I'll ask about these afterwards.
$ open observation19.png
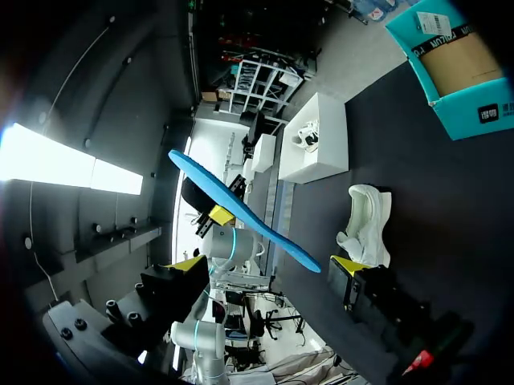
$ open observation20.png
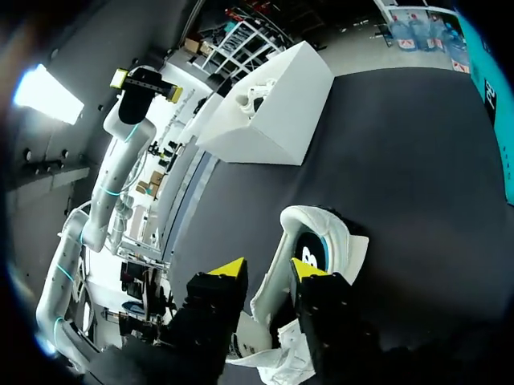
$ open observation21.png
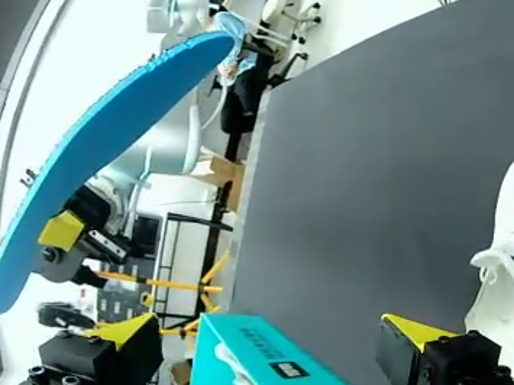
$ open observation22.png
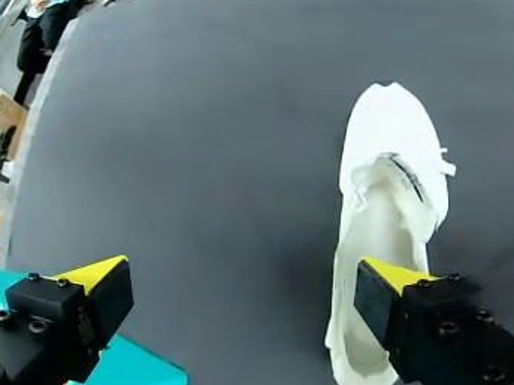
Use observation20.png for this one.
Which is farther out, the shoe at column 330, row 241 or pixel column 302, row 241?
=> pixel column 302, row 241
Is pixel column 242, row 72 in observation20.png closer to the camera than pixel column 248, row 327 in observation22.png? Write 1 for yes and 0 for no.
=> 0
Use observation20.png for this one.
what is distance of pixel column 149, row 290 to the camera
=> 132.5 centimetres
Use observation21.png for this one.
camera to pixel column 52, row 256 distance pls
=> 26.8 centimetres
